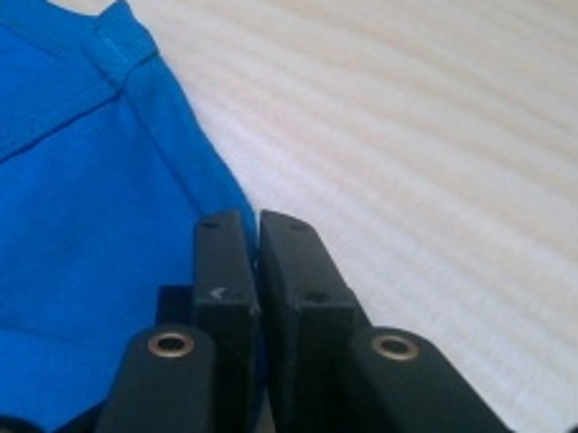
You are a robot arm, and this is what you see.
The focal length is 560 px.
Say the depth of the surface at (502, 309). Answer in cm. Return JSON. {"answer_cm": 12.0}
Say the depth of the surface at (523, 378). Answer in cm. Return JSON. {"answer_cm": 11.3}
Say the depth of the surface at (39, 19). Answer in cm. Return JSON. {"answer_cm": 14.8}
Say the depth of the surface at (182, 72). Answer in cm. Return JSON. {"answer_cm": 14.5}
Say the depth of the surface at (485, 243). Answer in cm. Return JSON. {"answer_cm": 12.8}
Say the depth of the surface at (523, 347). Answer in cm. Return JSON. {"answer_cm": 11.6}
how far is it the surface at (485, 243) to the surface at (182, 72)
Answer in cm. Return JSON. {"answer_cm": 8.5}
